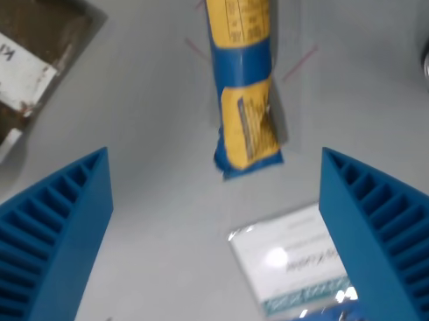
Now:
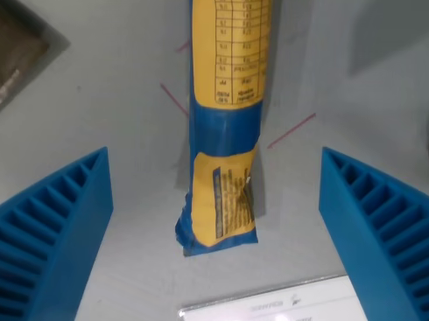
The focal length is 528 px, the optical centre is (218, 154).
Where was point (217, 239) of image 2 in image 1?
[249, 161]
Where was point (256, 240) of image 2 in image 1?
[282, 160]
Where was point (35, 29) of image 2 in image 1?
[79, 8]
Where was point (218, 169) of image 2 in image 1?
[241, 99]
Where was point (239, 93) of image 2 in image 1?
[248, 30]
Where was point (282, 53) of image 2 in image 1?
out of view
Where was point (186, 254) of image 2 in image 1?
[225, 179]
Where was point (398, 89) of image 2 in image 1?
[386, 12]
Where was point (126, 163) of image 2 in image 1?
[166, 111]
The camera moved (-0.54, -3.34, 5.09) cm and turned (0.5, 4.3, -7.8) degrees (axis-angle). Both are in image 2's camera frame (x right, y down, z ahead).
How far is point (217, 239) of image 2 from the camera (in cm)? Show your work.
Match in image 1: (249, 161)
Lens distortion: small
With the camera's turn undone = (249, 161) rotated by (-0.5, -4.3, 7.8) degrees = (208, 167)
Shift in y = 167 - 239 = -72 px
Pixels from centre = 167 - 154 = 13 px
Depth = (focal length * move down - pixels from centre * move ahead) / shift = (528 * (-3.34) - 13 * 5.09) / (-72) = (-1763.52 - 66.17) / (-72) = -1829.69 / (-72) = 25.4 cm
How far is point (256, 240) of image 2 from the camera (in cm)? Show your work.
Match in image 1: (282, 160)
Lens distortion: small
With the camera's turn undone = (282, 160) rotated by (-0.5, -4.3, 7.8) degrees = (241, 170)
Shift in y = 170 - 240 = -70 px
Pixels from centre = 170 - 154 = 16 px
Depth = (focal length * move down - pixels from centre * move ahead) / shift = (528 * (-3.34) - 16 * 5.09) / (-70) = (-1763.52 - 81.44) / (-70) = -1844.96 / (-70) = 26.4 cm
